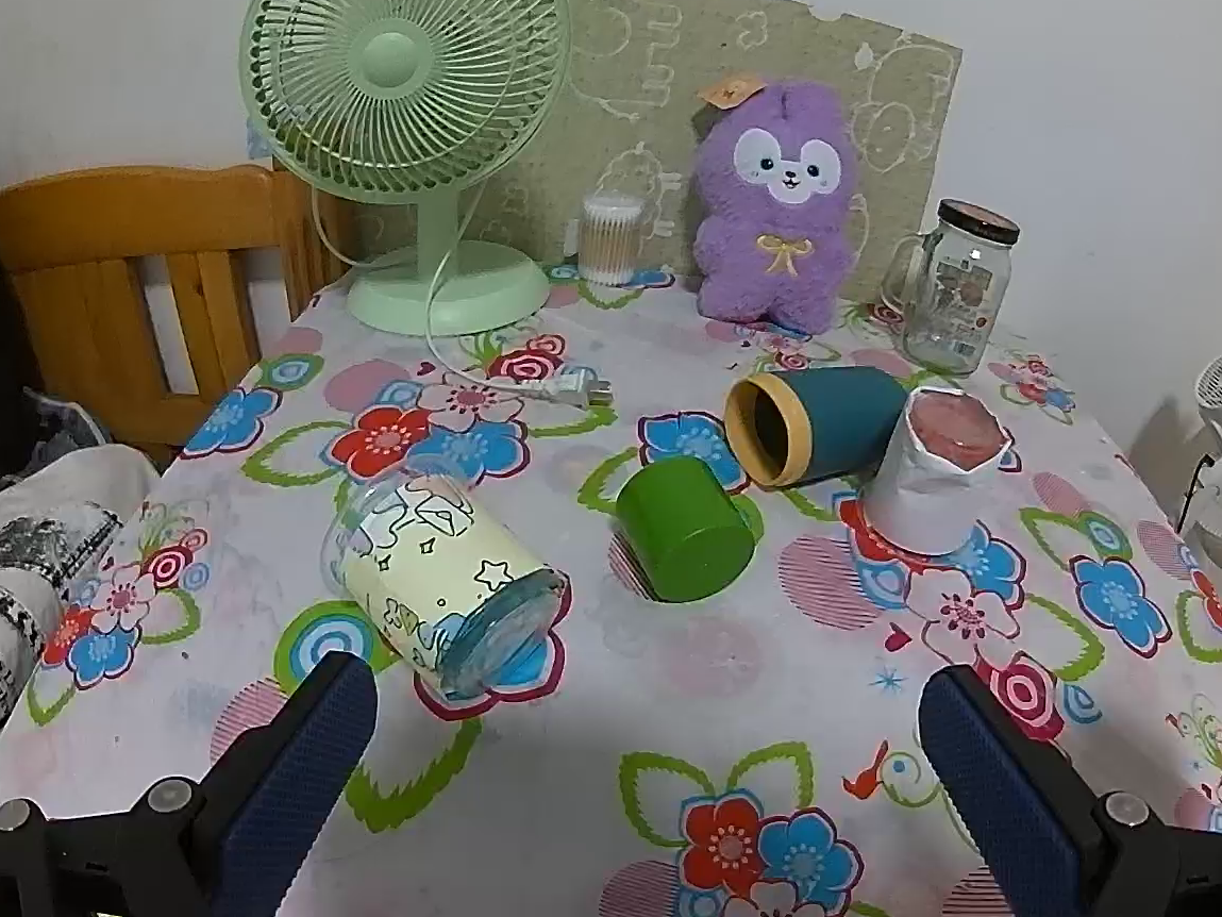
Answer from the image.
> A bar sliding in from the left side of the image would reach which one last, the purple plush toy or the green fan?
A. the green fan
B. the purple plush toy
B
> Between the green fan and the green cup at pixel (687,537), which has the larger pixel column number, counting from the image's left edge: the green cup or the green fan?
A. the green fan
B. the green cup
B
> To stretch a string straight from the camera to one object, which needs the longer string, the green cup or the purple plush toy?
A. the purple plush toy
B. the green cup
A
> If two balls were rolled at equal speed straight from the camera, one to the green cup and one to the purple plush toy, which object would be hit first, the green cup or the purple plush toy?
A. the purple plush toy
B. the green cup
B
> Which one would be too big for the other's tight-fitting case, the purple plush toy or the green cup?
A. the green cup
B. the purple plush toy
B
